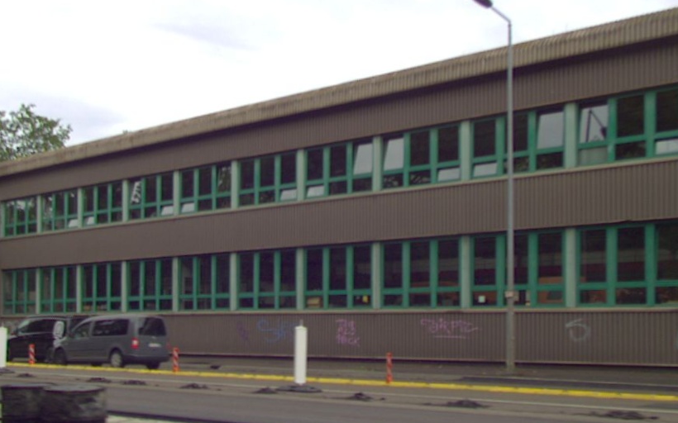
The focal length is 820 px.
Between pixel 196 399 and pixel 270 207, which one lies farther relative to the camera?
pixel 270 207

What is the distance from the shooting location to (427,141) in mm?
33996

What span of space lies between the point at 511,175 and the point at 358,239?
619 centimetres

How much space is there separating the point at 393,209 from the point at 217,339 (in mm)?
9927

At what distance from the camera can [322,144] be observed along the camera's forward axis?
108 feet

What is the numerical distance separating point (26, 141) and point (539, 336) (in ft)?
111

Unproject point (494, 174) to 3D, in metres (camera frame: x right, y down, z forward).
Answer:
(5.59, -1.25, 31.27)

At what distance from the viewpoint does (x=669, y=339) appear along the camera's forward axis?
984 inches

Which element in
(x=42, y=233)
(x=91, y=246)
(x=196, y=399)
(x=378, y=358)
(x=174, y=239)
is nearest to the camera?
(x=196, y=399)

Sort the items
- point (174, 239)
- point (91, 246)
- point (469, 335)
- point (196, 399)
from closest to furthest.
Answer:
point (196, 399) → point (469, 335) → point (174, 239) → point (91, 246)

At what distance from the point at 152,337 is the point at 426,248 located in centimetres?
1519

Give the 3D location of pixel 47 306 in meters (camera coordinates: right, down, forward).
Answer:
(-15.65, 4.85, 42.72)

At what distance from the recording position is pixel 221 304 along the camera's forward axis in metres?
38.2

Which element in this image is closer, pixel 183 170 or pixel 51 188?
pixel 183 170

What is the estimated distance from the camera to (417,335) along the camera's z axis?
29.6 meters

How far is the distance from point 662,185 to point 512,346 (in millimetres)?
6597

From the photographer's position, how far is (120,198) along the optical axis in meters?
48.6

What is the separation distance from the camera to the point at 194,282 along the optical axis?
36.5 meters

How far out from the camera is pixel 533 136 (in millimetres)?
28266

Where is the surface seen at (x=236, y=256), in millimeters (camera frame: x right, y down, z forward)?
(-4405, 1844, 35010)

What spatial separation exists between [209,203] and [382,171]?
16.0 meters

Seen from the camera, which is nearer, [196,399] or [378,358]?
[196,399]

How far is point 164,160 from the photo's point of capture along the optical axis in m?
38.2
